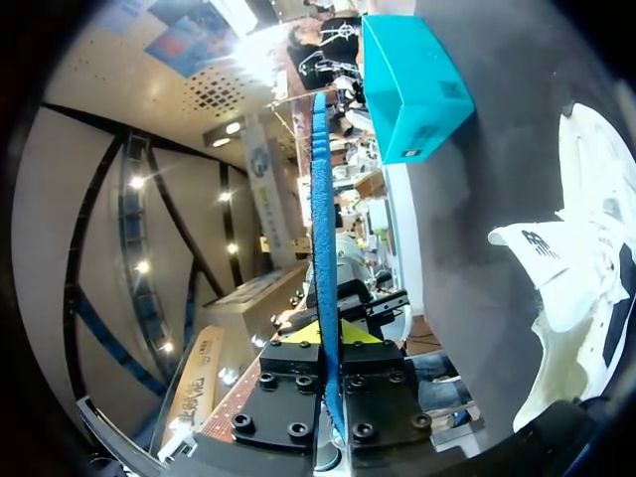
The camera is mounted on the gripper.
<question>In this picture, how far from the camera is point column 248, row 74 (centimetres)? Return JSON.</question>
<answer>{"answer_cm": 421.5}</answer>
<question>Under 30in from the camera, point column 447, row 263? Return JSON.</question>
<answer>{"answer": true}</answer>
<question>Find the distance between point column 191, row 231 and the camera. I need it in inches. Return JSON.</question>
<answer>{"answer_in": 217.5}</answer>
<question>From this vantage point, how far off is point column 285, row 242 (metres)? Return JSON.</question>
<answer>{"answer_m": 7.475}</answer>
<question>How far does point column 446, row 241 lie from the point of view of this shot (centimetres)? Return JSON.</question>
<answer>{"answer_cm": 54.2}</answer>
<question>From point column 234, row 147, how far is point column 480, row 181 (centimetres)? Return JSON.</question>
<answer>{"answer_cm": 767.5}</answer>
